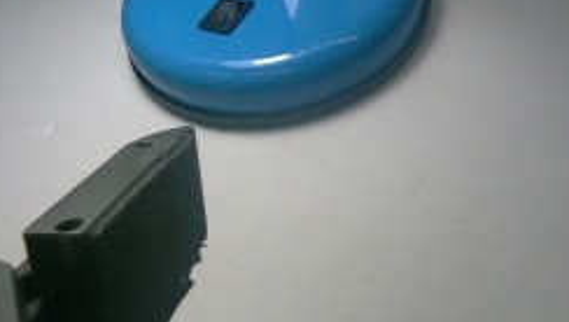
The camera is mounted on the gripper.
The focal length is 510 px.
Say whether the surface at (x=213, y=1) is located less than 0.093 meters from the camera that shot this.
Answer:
No.
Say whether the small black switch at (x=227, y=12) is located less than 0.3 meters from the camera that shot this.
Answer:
Yes.
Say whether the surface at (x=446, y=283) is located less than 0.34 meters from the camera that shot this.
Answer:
Yes.
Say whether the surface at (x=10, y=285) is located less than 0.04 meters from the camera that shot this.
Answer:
No.
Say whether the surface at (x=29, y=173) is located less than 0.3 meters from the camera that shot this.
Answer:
Yes.
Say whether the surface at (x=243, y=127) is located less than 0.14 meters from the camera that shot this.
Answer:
No.
